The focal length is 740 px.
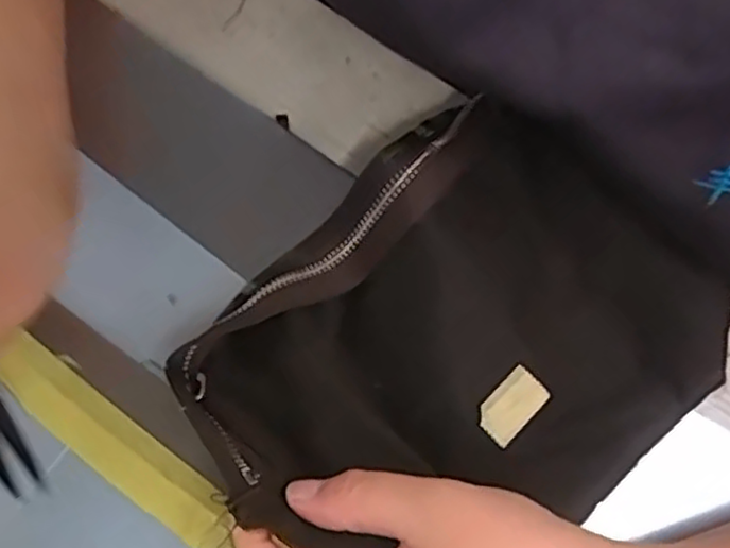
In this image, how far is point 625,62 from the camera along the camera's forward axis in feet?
0.816

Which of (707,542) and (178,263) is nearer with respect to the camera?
(707,542)

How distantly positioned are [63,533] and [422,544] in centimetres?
15.0

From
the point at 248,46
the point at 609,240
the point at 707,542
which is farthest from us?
the point at 248,46

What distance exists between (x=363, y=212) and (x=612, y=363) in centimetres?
12.0

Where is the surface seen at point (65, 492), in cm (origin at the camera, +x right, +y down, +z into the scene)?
(-12.1, 8.8, 29.1)

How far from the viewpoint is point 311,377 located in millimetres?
297

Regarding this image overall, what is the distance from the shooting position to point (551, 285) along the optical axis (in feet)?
1.037

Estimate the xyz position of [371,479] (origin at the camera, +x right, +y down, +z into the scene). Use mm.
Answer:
(2, 69, 249)

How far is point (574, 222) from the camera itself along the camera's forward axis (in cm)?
31.5

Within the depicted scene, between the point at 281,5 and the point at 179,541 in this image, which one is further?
the point at 281,5

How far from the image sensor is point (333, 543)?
0.825 feet

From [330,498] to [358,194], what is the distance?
12.6 centimetres

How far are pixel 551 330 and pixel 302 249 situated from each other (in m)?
0.110

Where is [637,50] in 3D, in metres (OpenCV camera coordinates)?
(0.087, -0.071, 0.245)

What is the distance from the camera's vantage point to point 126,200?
0.314 metres

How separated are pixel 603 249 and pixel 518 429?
0.084 metres

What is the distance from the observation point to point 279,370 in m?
0.299

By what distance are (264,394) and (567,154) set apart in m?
0.158

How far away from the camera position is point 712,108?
0.242 m

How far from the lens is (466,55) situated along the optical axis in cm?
27.8

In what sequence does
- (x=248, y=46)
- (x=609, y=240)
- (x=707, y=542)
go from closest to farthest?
(x=707, y=542)
(x=609, y=240)
(x=248, y=46)

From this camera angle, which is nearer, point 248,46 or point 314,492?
point 314,492
